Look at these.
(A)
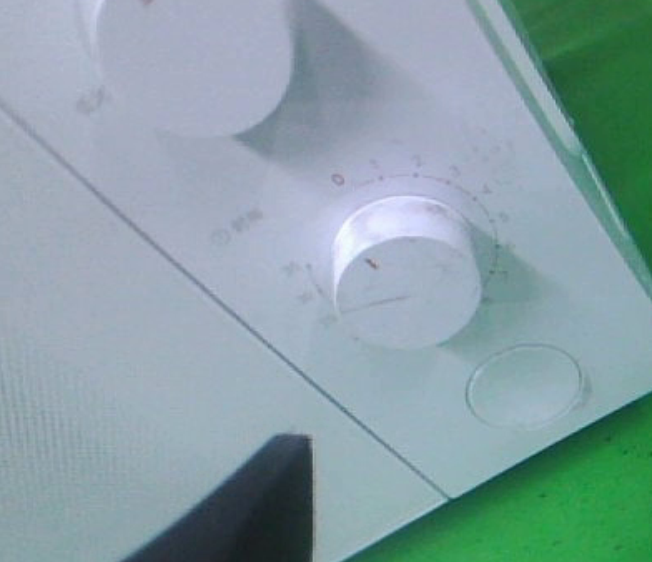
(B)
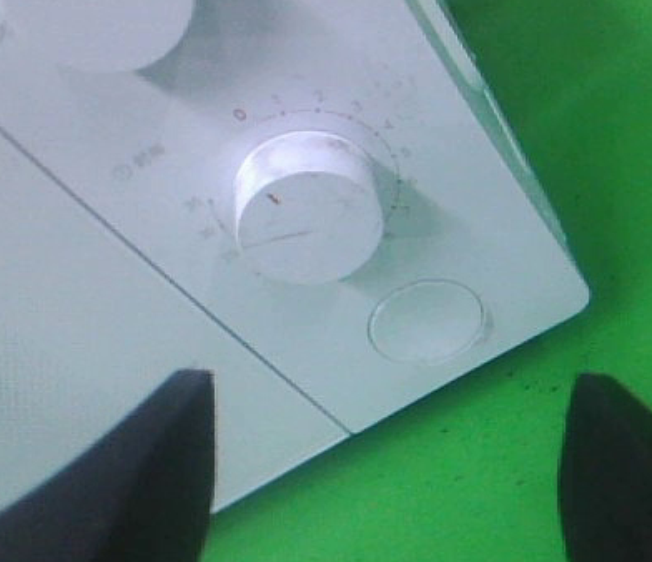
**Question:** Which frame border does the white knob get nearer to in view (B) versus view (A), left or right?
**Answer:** left

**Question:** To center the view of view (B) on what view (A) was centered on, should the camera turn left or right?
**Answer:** left

